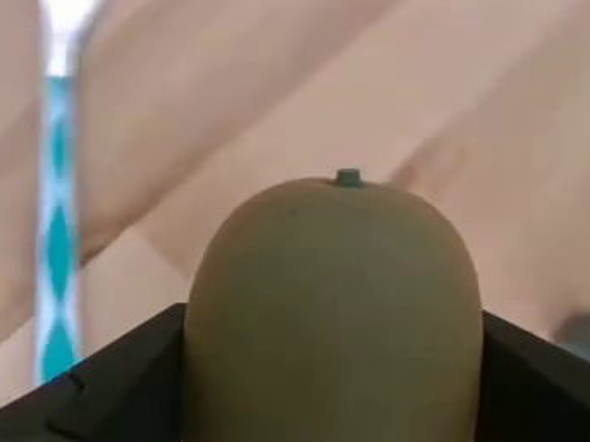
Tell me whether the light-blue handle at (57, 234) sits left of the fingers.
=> Yes
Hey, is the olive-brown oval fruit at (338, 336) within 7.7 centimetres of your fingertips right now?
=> Yes
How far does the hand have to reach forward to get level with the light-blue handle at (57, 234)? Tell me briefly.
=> 5.8 centimetres ahead.
